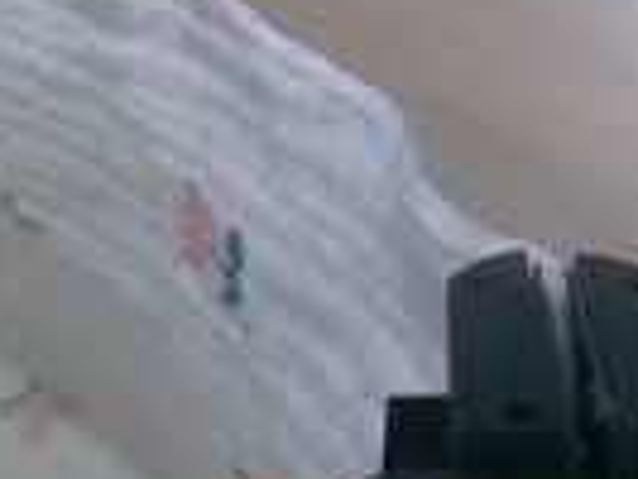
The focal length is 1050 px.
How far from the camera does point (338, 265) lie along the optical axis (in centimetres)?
14.3

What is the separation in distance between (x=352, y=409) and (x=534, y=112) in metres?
0.207

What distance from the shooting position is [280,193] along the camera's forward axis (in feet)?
0.520

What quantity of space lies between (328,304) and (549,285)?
0.148 ft

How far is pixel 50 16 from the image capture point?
206 millimetres

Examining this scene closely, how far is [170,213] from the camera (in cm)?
18.2

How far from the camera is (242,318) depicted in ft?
0.551

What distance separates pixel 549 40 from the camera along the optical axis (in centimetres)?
35.6

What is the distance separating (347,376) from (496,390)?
2.57 inches

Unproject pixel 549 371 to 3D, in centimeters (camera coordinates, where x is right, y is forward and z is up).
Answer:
(1.9, 8.3, -1.1)

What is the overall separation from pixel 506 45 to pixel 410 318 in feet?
0.815

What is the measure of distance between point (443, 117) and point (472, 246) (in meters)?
0.225

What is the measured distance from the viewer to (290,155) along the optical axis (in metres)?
0.158

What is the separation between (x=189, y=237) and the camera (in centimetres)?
17.8

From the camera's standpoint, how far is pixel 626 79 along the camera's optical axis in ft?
1.095

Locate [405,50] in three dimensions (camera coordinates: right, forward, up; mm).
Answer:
(32, 372, 67)

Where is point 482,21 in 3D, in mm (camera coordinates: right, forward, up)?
(59, 371, 78)
